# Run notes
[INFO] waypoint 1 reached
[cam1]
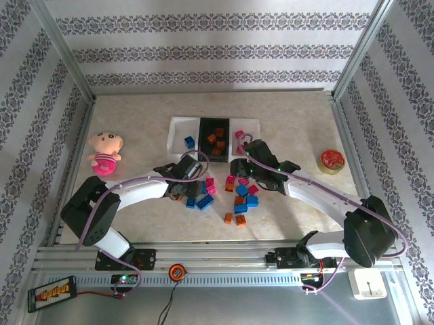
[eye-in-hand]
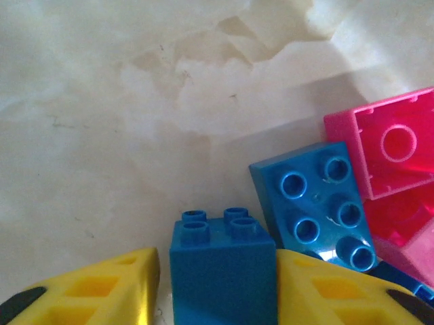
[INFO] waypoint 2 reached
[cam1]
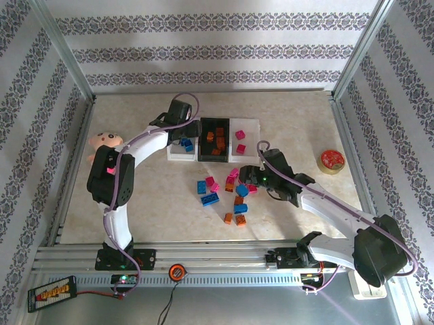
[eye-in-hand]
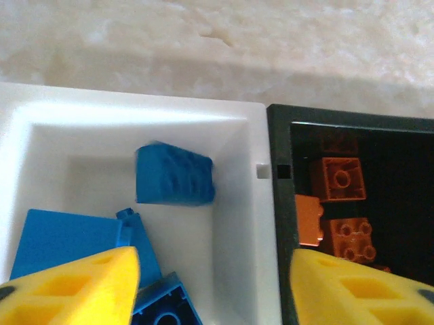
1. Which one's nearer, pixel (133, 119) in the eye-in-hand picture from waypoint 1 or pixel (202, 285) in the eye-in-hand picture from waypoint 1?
The closer one is pixel (202, 285) in the eye-in-hand picture from waypoint 1.
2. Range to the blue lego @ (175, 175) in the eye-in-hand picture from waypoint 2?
It's 15.0 cm away.
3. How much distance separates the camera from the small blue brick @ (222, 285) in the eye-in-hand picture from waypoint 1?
Approximately 7.9 cm.
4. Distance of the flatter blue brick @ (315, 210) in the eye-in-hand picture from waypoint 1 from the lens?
I'd estimate 9.1 cm.
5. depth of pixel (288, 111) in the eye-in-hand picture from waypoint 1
Pixel (288, 111) in the eye-in-hand picture from waypoint 1 sits about 10.9 cm away.
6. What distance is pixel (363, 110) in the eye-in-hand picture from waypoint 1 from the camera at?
About 8.9 cm.
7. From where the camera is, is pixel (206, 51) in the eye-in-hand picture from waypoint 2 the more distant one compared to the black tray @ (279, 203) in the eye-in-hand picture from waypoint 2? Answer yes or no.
Yes.
